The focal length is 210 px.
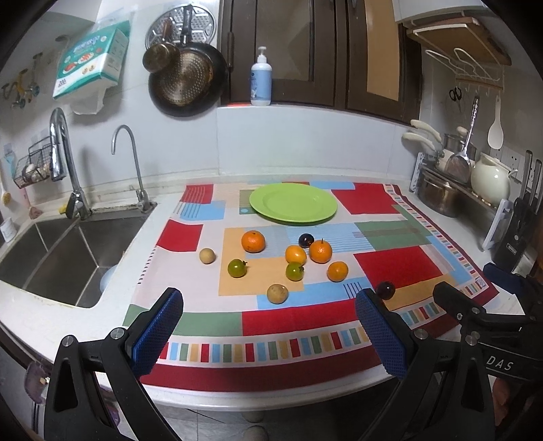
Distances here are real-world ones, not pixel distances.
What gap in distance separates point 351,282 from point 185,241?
31.2 cm

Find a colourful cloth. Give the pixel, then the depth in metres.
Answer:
(400, 265), 0.337 metres

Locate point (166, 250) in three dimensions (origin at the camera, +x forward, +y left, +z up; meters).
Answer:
(0.353, 0.190, -0.038)

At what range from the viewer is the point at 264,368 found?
0.195 m

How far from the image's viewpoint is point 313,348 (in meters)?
0.216

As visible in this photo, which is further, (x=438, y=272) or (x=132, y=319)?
(x=438, y=272)

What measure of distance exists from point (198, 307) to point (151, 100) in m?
0.557

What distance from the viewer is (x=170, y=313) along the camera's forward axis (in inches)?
3.50

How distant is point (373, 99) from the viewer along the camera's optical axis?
559 millimetres

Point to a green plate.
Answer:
(293, 202)

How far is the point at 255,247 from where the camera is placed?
35.3 cm

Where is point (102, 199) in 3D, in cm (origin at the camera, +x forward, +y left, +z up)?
(56.1, 59.2, 10.8)

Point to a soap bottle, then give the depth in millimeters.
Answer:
(261, 79), 463 millimeters

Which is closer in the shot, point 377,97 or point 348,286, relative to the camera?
point 348,286

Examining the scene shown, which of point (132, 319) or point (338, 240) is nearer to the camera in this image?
point (132, 319)

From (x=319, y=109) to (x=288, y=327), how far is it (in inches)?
22.25

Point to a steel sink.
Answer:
(57, 257)

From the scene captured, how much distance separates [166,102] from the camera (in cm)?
42.9

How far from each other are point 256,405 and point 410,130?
2.812 ft

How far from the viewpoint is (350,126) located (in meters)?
0.554

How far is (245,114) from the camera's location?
0.512 m
